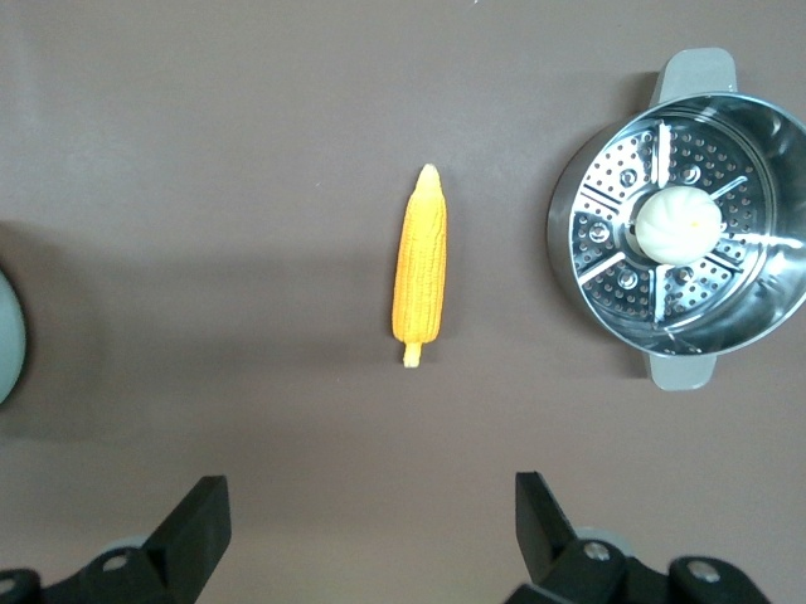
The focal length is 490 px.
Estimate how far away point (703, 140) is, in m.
0.48
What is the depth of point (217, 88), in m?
0.49
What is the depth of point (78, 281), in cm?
53.2
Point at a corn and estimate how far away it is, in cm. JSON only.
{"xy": [423, 246], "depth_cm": 47.8}
